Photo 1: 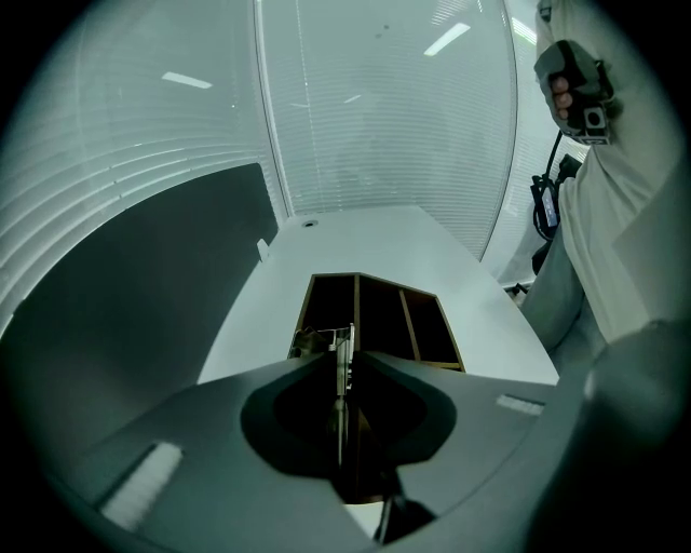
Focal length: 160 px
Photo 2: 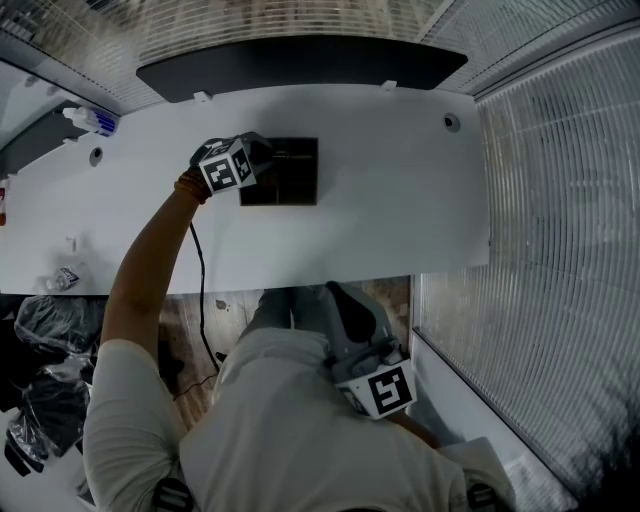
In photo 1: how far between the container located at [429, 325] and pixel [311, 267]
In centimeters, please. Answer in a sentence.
It comes to 27 centimetres.

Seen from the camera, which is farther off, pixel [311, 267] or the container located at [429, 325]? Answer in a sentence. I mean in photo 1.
Pixel [311, 267] lies farther out.

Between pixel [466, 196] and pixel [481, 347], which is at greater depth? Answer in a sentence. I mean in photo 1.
Pixel [466, 196] lies farther out.

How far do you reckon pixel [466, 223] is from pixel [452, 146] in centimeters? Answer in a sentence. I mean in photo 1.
The distance is about 40 centimetres.

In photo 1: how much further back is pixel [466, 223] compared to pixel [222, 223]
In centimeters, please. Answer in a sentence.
That's about 47 centimetres.

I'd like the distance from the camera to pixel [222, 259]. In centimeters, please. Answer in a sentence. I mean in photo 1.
It's roughly 27 centimetres from the lens.

